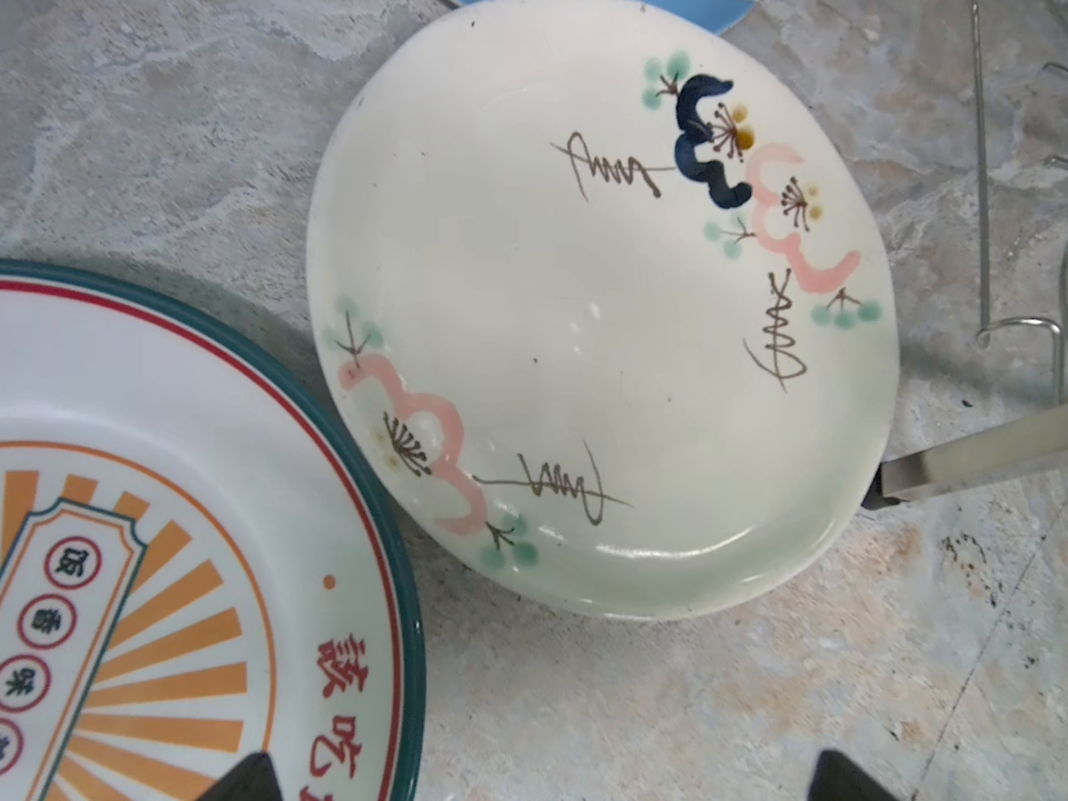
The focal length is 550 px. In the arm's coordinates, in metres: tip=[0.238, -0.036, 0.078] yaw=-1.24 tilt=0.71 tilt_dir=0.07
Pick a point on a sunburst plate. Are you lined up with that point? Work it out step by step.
Sunburst plate: pixel (24, 508)
Where the gripper would land if it went straight down: (485, 696)
Offset right in the image ~ -0.124 m
Offset up in the image ~ 0.050 m
Image right, in the arm's axes = (cos(yaw), sin(yaw)) = (cos(-1.24), sin(-1.24)) = (0.325, -0.946)
Image up, in the arm's axes = (-sin(yaw), cos(yaw)) = (0.946, 0.325)
Move = offset right * image right + offset up * image up = -0.124 * (0.325, -0.946) + 0.050 * (0.946, 0.325) = (0.007, 0.134) m
Goal = tip + move = (0.238, -0.036) + (0.007, 0.134) = (0.245, 0.098) m
Distance to move = sqrt(0.007**2 + 0.134**2) = 0.134 m
Lined up (within 0.02 m)? 0.134 >= 0.02, so no
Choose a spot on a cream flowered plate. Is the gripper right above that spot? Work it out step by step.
Cream flowered plate: pixel (602, 296)
Where the gripper would land if it went straight down: (485, 696)
Offset right in the image ~ 0.037 m
Offset up in the image ~ 0.121 m
Image right, in the arm's axes = (cos(yaw), sin(yaw)) = (cos(-1.24), sin(-1.24)) = (0.325, -0.946)
Image up, in the arm's axes = (-sin(yaw), cos(yaw)) = (0.946, 0.325)
Move = offset right * image right + offset up * image up = 0.037 * (0.325, -0.946) + 0.121 * (0.946, 0.325) = (0.126, 0.004) m
Goal = tip + move = (0.238, -0.036) + (0.126, 0.004) = (0.364, -0.032) m
Distance to move = sqrt(0.126**2 + 0.004**2) = 0.126 m
Lined up (within 0.02 m)? 0.126 >= 0.02, so no
